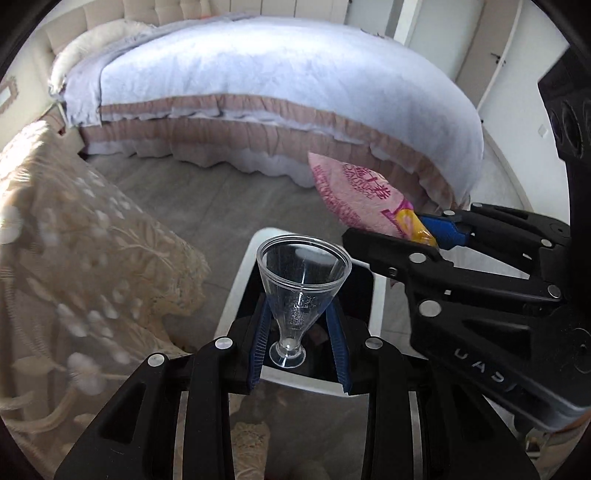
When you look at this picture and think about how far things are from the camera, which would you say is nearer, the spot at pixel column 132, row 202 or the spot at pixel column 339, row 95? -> The spot at pixel column 132, row 202
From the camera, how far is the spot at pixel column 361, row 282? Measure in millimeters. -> Approximately 315mm
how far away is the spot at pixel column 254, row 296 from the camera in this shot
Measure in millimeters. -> Approximately 295mm
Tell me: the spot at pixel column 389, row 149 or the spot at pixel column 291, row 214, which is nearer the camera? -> The spot at pixel column 389, row 149
